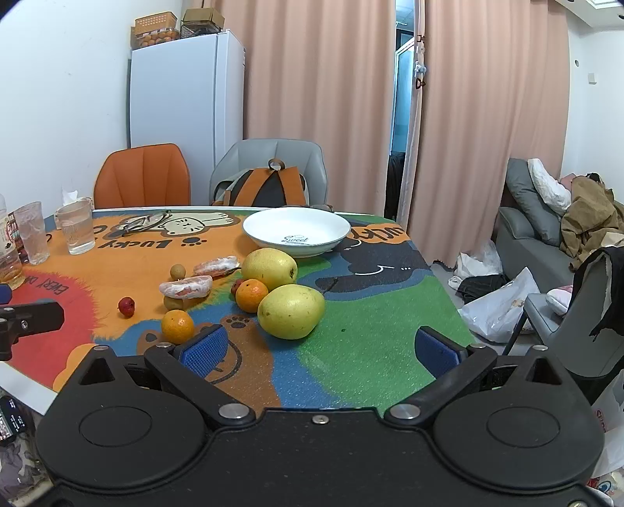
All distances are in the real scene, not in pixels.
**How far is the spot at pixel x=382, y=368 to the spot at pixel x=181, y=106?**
136.7 centimetres

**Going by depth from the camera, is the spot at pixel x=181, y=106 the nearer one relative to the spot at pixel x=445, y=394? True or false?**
false

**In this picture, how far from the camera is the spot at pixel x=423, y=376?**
27.5 centimetres

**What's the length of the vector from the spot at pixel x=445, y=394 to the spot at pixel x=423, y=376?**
24.4 centimetres

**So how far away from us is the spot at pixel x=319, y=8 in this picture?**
127.1 centimetres

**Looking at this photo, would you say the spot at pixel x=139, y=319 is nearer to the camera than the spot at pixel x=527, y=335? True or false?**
true

